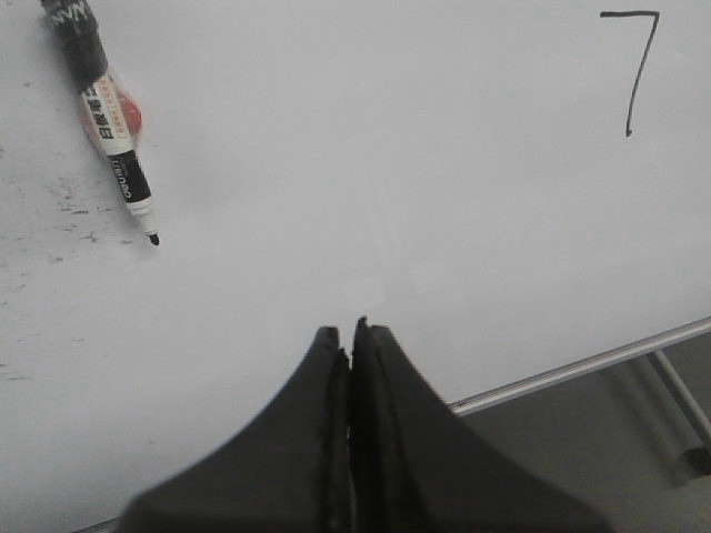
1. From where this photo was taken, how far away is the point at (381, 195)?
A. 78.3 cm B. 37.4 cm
B
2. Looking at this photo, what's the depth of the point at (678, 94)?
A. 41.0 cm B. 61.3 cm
A
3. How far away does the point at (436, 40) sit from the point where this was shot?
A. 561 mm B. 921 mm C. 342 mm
C
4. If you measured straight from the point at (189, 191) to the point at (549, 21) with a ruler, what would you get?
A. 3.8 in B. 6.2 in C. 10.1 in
C
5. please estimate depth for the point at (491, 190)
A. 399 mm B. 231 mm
A
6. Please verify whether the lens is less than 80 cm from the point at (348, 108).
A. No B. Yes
B
